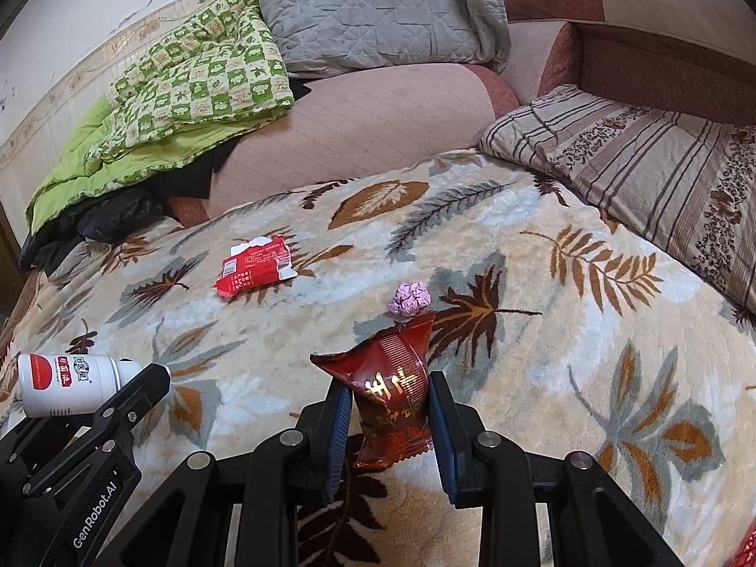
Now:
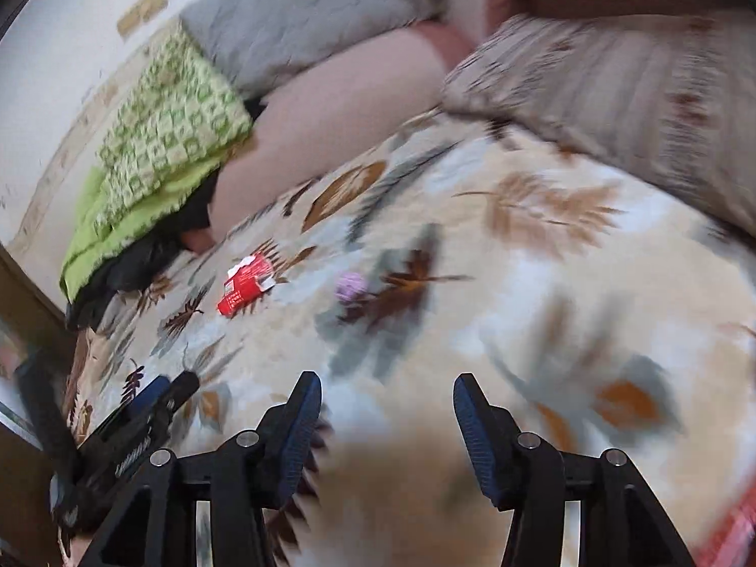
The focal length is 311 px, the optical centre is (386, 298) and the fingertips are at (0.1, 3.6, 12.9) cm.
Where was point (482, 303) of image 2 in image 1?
[556, 340]
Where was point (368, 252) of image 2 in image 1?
[420, 266]
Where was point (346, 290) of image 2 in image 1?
[410, 301]
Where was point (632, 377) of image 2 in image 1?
[692, 420]
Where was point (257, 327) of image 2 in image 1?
[267, 321]
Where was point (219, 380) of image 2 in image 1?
[204, 376]
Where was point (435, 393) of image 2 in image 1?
[520, 427]
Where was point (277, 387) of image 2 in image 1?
[298, 402]
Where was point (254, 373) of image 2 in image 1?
[260, 377]
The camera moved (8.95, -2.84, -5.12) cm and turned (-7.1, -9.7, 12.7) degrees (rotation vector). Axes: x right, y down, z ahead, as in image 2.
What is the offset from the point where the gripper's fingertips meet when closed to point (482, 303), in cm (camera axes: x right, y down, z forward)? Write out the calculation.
Same point in image 1: (556, 340)
Lens distortion: too large to triangulate
Estimated depth ≈ 23.5 cm
Right of the camera ≈ 7.5 cm
Down from the camera ≈ 0.4 cm
From the fingertips = (right, down, depth) - fingertips = (7.5, 0.4, 23.5) - (0.1, 3.6, 12.9) = (7.4, -3.2, 10.6) cm
Between the fingers? no
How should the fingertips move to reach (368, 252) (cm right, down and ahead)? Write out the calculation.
Same point in image 1: (420, 266)
Lens distortion: small
With the camera's turn undone = (420, 266) rotated by (7.1, 9.7, -12.7) degrees = (463, 212)
Parallax in x = 463 - 368 = 95 px
Pixels from centre = 463 - 386 = 77 px
Depth = (focal length * move right - pixels from centre * move ahead) / parallax = (311 * 8.95 - 77 * (-5.12)) / 95 = (2783.45 - (-394.24)) / 95 = 3177.69 / 95 = 33.4 cm
Right of the camera = (x - centre x) * depth / focal length = (368 - 386) * 33.4 / 311 = -1.9 cm
Down from the camera = (y - centre y) * depth / focal length = (252 - 298) * 33.4 / 311 = -4.9 cm
From the fingertips = (right, down, depth) - fingertips = (-1.9, -4.9, 33.4) - (0.1, 3.6, 12.9) = (-2.0, -8.5, 20.5) cm
Between the fingers? no
